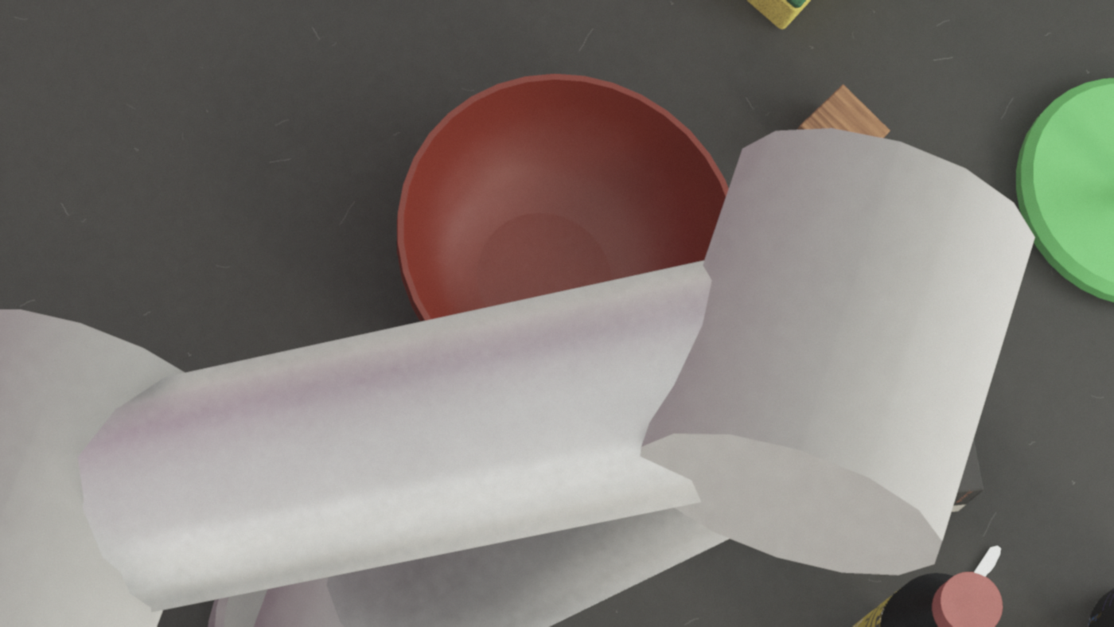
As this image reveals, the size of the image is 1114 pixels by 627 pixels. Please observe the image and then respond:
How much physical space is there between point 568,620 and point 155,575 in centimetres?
54.8

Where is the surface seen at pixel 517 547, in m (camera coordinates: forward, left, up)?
(1.537, 0.016, -0.093)

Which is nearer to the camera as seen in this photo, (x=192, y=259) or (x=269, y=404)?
(x=269, y=404)

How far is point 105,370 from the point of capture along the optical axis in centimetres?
138.9

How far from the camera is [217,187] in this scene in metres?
1.932

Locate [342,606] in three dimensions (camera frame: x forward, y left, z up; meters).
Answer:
(1.720, 0.095, -0.130)

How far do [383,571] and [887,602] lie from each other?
295mm

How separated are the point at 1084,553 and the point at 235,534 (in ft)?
2.372

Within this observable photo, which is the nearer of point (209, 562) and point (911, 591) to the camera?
point (209, 562)

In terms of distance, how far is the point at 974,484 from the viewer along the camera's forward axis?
6.325 ft

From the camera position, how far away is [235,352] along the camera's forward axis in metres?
1.908

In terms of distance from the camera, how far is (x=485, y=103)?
6.290 ft

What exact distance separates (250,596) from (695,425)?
1.908 feet

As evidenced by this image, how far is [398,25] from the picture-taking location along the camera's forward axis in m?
1.982

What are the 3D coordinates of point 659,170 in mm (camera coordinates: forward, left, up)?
(1953, -52, 72)

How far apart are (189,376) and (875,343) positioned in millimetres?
259

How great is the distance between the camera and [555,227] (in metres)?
1.962

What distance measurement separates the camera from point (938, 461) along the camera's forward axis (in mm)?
1300

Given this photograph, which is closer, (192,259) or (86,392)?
(86,392)

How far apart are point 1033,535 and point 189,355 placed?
0.439 metres

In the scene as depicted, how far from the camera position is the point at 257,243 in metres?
1.928
